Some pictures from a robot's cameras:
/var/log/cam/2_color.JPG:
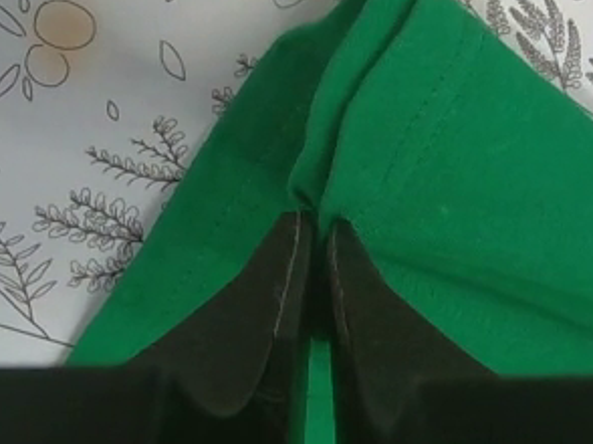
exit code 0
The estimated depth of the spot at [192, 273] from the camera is 18.8 centimeters.
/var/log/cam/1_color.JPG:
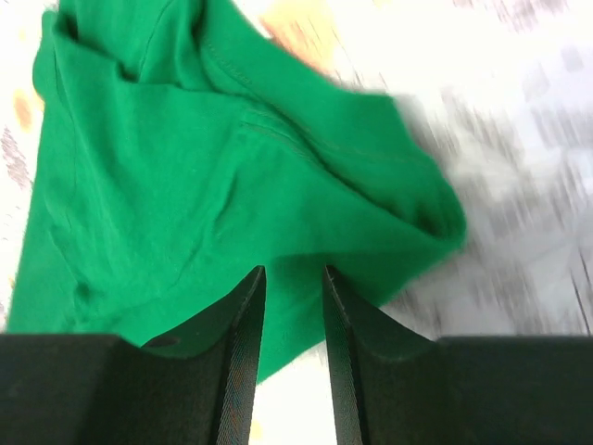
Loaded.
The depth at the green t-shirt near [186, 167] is 17.6 centimeters.
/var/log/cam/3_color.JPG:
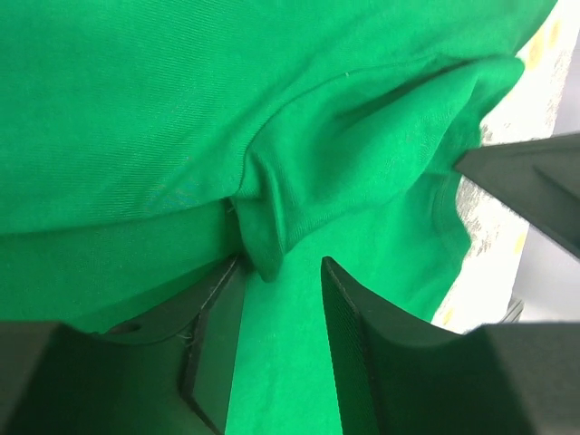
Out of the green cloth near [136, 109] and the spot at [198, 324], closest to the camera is the spot at [198, 324].
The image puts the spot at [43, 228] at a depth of 9.3 centimeters.
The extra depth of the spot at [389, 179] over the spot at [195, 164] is 2.0 centimeters.
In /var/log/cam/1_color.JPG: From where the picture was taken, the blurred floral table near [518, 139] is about 10.2 centimeters away.
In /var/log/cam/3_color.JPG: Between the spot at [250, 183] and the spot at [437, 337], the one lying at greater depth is the spot at [250, 183].
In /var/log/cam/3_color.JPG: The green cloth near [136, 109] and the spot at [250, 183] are 4.3 centimeters apart.
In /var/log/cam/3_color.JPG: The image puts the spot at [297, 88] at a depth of 13.4 centimeters.
